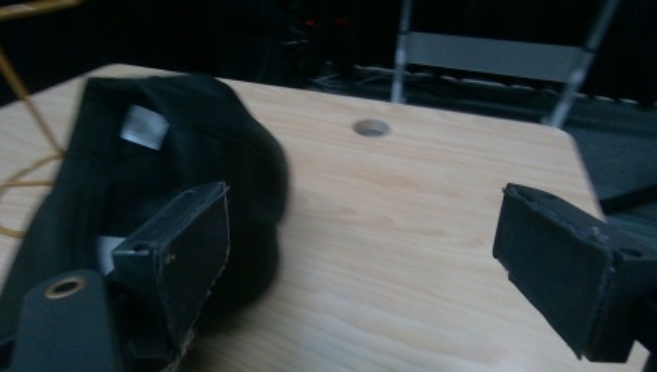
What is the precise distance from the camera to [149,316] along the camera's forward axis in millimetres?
64

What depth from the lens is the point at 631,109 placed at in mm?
1783

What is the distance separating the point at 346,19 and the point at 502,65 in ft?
2.50

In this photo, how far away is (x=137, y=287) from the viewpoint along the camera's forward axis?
0.06 m

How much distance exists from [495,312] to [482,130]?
275mm

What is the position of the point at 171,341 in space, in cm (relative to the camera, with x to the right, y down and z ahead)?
(-3.1, 3.1, 6.6)

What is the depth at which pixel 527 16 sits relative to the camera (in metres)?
1.67

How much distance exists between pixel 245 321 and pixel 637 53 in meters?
2.28

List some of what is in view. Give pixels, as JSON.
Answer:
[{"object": "black cap", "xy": [192, 155]}]

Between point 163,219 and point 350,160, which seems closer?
point 163,219

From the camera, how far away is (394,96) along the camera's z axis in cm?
175.7

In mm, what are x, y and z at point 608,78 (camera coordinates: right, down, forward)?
(1491, -571, 1778)

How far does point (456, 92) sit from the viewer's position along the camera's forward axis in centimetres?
194.6

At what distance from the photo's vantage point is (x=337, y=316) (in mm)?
244

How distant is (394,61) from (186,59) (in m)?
1.19

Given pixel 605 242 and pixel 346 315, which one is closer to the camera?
pixel 605 242

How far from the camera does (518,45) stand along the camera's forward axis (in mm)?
1429

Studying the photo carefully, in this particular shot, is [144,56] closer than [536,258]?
No
